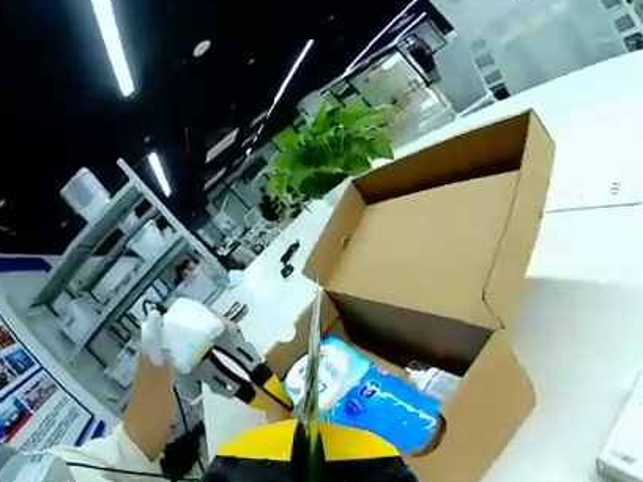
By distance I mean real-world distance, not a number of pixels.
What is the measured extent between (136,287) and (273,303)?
75.93 inches

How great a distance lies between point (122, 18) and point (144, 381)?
2.484 m

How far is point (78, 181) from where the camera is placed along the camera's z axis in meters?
2.100

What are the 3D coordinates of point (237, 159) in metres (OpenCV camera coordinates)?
(-1.392, -1.386, 5.350)

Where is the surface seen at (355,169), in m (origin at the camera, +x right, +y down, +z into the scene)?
(0.084, -0.175, 0.796)

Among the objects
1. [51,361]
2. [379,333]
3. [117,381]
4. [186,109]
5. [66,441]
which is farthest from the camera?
[186,109]

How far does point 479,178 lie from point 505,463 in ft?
0.804

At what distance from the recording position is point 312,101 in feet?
17.601

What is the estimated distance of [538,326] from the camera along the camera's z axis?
0.814 ft

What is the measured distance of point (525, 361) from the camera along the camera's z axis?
0.761 ft

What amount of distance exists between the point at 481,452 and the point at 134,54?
3.104 meters

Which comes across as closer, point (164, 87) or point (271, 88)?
point (164, 87)

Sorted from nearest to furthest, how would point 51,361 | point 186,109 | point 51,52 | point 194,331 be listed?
point 194,331, point 51,52, point 51,361, point 186,109

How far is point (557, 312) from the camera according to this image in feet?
0.792

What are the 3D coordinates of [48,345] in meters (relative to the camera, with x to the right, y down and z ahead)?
(-2.118, 0.766, 1.827)

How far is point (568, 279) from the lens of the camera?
0.257 meters

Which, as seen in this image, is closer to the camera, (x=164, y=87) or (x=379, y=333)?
(x=379, y=333)

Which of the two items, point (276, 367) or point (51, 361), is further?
point (51, 361)

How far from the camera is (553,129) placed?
19.11 inches

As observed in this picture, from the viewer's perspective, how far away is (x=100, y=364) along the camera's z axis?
2.327 metres

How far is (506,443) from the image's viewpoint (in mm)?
180

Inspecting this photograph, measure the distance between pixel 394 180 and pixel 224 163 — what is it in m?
5.320

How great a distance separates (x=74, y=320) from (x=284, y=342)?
8.455ft
